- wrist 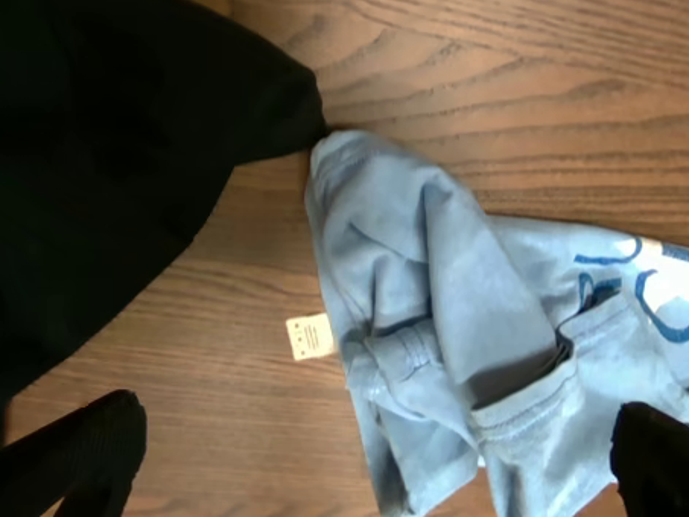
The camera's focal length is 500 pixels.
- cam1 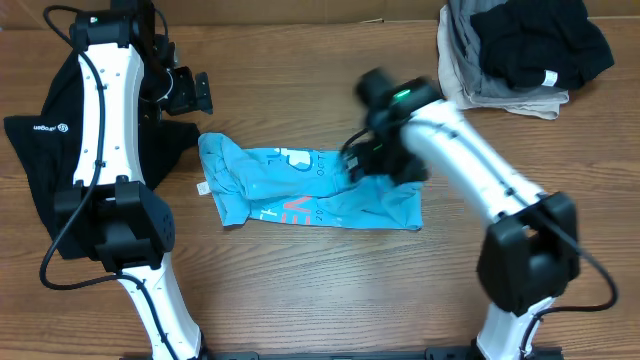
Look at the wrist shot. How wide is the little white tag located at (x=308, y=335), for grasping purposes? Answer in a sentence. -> Edge to edge, the little white tag located at (x=308, y=335) spans 0.9 inches.
